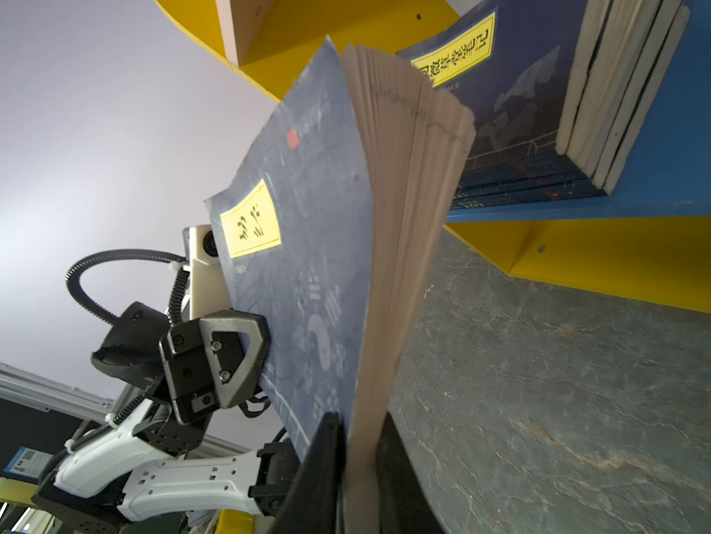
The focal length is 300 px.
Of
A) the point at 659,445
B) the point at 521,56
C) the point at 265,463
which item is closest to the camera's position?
the point at 521,56

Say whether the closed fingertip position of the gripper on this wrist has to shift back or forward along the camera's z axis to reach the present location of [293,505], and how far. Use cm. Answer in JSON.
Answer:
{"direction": "back", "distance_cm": 3.4}

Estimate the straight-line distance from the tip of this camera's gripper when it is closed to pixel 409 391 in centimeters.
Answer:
41.8

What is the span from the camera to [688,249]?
0.814ft

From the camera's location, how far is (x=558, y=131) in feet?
0.538

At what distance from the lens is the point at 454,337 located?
44.8 centimetres

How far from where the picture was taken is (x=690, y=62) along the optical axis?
0.176 m

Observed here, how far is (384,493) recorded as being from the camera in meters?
0.067

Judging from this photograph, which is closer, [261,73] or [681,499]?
[681,499]

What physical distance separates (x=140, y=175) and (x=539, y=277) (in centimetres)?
72.3

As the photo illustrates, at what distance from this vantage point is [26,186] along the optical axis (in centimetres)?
56.3

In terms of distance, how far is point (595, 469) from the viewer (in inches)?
9.73

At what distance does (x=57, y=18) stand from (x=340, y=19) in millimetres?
589

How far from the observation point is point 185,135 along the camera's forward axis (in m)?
0.600

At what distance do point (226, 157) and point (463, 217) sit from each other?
1.710 feet

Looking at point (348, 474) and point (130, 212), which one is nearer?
point (348, 474)

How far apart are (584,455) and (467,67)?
325 mm

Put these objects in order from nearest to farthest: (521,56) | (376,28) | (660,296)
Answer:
(521,56), (660,296), (376,28)

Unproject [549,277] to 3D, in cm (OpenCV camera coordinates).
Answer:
(22.5, 1.0, 34.7)

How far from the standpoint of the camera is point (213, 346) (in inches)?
8.81

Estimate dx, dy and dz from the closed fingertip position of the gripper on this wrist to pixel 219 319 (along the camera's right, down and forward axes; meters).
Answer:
(-0.097, -0.012, 0.122)

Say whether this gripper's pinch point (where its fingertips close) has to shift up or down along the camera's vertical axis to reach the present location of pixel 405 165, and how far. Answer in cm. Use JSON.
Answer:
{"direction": "up", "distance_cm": 7.4}

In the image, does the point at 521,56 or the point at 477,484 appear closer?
the point at 521,56

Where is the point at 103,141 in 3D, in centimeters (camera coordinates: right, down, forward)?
(-49.1, -22.9, 57.4)

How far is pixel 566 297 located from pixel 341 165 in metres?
0.343

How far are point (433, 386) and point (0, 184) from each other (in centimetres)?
84.5

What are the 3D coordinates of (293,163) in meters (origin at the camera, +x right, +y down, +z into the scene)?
(-0.025, -0.040, 0.121)
